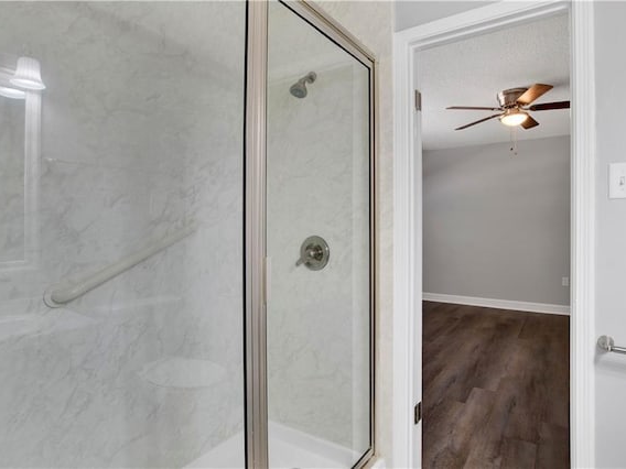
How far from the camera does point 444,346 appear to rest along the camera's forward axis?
12.8 ft

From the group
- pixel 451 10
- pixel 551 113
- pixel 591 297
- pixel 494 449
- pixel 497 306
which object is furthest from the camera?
pixel 497 306

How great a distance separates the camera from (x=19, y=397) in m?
1.40

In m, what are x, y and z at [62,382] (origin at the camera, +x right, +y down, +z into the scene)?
(-0.95, 0.56, 1.49)

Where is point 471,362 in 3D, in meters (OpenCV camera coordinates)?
(1.36, 1.10, 3.44)

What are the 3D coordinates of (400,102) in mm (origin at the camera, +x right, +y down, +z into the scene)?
(384, -578, 1751)

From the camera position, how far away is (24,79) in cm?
139

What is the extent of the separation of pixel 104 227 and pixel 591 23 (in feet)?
6.29

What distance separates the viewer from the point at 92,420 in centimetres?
159

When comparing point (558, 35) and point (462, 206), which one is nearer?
point (558, 35)

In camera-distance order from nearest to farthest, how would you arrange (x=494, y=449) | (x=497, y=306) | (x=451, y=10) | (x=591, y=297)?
(x=591, y=297), (x=451, y=10), (x=494, y=449), (x=497, y=306)

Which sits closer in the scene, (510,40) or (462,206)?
(510,40)

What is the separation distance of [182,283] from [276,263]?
672mm

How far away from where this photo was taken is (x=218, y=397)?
1868mm

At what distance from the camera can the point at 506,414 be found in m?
2.53

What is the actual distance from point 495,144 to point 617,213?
463 centimetres

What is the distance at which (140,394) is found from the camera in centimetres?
171

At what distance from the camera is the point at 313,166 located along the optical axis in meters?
1.63

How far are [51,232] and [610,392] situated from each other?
202cm

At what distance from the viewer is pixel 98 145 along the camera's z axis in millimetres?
1586

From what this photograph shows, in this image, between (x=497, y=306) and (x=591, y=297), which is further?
(x=497, y=306)

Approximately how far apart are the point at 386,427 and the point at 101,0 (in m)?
2.16

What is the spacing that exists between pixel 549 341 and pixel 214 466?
11.8ft
